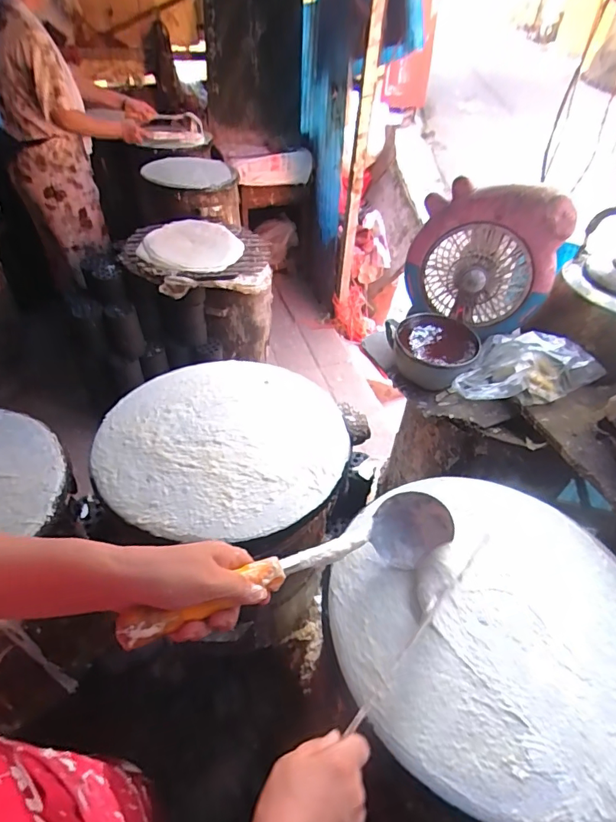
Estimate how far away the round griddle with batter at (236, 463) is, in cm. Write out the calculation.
Edge pixels: (90, 452), (350, 452)
Real size ≈ 40.4 cm
Size in the image = 350 - 90 = 260 px
Focal length ≈ 460 px
Depth = focal length × real size / size in the image = 460 × 40.4 / 260 = 71.5 cm
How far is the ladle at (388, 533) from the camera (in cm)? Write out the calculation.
Edge pixels: (126, 650), (448, 509)
Real size ≈ 34.6 cm
Size in the image = √((448 - 126)² + (650 - 509)²) = 352 px
Depth = focal length × real size / size in the image = 460 × 34.6 / 352 = 45.2 cm
